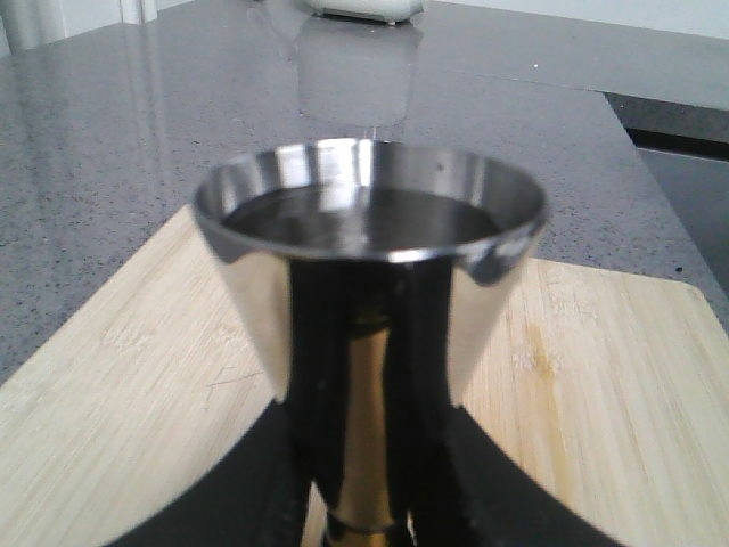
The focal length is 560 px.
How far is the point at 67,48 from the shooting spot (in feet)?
2.03

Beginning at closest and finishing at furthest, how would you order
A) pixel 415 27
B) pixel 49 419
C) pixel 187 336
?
pixel 49 419
pixel 187 336
pixel 415 27

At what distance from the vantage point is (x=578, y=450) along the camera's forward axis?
0.20 metres

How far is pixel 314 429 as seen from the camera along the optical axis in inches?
3.05

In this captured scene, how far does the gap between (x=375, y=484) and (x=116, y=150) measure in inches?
15.30

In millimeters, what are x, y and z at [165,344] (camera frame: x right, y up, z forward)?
(-78, -37, 221)

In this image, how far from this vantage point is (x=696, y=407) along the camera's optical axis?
0.22 metres

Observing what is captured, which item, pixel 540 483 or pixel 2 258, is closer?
pixel 540 483

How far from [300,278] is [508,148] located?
0.47 m

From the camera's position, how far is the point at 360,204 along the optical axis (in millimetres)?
101

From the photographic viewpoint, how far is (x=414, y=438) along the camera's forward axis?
79 mm

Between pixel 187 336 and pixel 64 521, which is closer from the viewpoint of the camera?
pixel 64 521

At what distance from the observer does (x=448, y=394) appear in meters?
0.08

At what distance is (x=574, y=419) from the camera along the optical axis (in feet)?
0.68

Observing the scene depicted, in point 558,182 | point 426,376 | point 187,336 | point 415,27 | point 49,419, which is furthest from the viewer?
point 415,27

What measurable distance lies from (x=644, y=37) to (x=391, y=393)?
124.4cm

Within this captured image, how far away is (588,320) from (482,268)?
0.22 metres

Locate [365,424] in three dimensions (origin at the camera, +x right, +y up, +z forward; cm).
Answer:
(0.0, -2.3, 7.4)

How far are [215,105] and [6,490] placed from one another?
1.344ft

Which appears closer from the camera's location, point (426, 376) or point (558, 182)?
point (426, 376)

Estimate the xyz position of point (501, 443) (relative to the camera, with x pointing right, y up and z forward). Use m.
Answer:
(0.021, -0.029, 0.086)

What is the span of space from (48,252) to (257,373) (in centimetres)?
15.6

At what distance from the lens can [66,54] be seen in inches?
23.57
